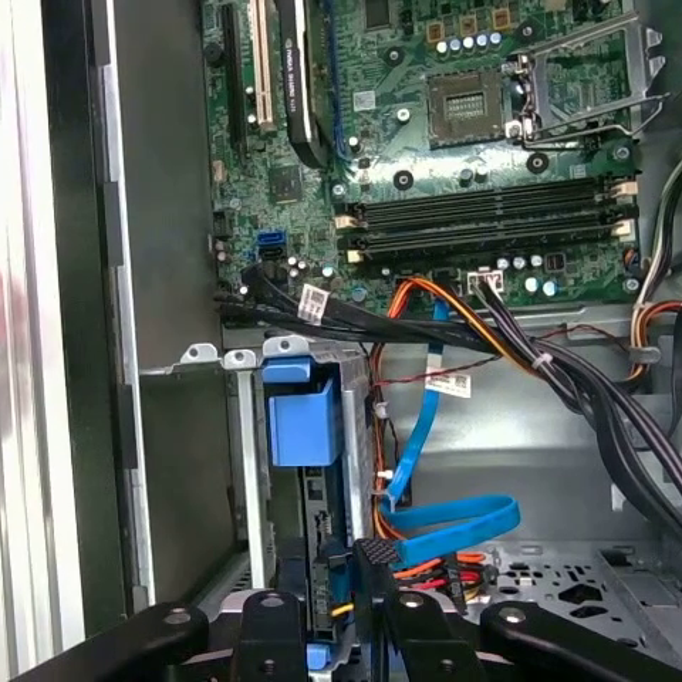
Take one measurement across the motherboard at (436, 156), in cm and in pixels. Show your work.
True span ~ 25.1 cm
Opposite edges: (210, 156), (638, 156)
Apparent span = 638 - 210 = 428 px
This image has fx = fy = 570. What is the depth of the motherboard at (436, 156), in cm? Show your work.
Depth = focal length * true span / apparent span = 570 * 25.1 / 428 = 33.4 cm
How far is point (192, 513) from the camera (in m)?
0.30
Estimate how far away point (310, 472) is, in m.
0.21
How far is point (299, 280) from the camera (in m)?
0.35
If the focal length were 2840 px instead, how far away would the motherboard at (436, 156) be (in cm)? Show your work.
Depth = focal length * true span / apparent span = 2840 * 25.1 / 428 = 166.6 cm
